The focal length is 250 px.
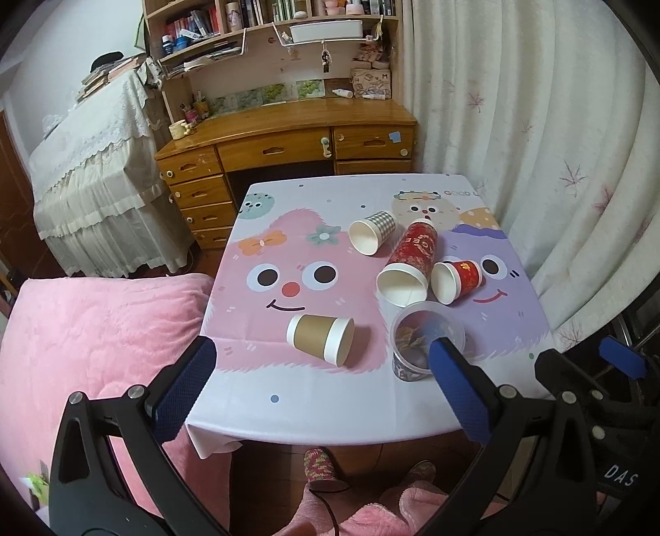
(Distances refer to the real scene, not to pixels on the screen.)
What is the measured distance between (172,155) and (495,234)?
66.50 inches

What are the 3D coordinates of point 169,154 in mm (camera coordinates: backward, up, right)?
(-1249, 694, -967)

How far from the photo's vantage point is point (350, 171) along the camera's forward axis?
1.389 meters

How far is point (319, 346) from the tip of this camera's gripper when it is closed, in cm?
25.8

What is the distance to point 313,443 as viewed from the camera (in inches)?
12.92

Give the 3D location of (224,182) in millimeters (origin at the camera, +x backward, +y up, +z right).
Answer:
(-1426, 520, -620)

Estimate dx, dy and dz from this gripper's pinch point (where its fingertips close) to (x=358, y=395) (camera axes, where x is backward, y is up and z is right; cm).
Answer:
(-24.5, -17.8, 5.7)

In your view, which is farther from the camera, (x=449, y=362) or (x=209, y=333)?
(x=209, y=333)

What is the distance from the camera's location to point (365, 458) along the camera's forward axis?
2.947 feet

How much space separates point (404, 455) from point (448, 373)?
118.8 cm

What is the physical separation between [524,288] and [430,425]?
405mm

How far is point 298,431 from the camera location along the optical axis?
34.0 cm

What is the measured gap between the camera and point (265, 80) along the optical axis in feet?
5.057

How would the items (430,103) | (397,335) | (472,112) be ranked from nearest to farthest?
(397,335) < (472,112) < (430,103)

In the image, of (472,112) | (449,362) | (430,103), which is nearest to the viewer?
(449,362)

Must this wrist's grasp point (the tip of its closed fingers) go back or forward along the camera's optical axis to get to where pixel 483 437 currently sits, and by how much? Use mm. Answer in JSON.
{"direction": "back", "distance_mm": 74}

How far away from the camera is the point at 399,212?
27.00 inches

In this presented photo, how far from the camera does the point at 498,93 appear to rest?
480 mm

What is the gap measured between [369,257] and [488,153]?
56.5 centimetres

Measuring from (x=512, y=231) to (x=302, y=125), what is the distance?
110.8cm

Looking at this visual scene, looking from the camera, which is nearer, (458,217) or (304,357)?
(304,357)

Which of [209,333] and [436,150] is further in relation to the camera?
[436,150]

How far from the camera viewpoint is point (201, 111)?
164.4cm

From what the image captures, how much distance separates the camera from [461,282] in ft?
1.404

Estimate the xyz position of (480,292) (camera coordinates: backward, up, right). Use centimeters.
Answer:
(-48.5, -5.8, 34.9)

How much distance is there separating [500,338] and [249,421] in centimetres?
49.8

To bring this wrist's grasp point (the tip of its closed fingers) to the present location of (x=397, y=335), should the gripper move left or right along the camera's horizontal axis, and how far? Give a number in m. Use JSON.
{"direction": "right", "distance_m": 0.100}
